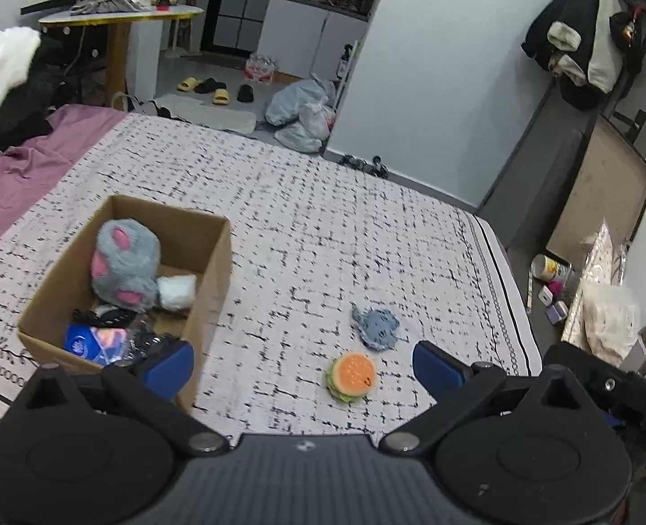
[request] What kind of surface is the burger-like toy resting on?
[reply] A white cloth with black markings
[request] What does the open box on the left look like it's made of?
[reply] Brown cardboard
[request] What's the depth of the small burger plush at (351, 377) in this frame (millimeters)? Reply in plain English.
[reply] 346 mm.
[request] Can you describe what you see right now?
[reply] My two black grippers with blue pads face a white patterned cloth holding an open box of items, including a grey-and-pink plush toy, with a burger-like toy and a small blue-grey object nearby, and slippers and plastic bags in the background.
